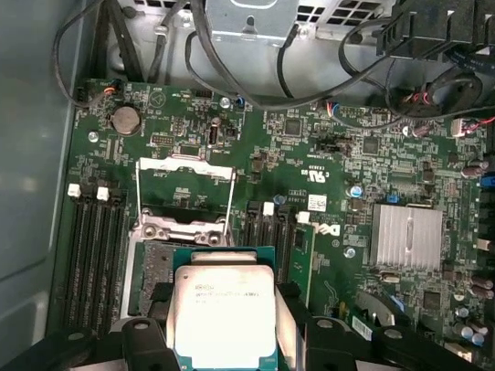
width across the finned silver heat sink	47 millimetres
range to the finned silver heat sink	249 millimetres
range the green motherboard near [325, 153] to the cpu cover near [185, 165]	103 millimetres
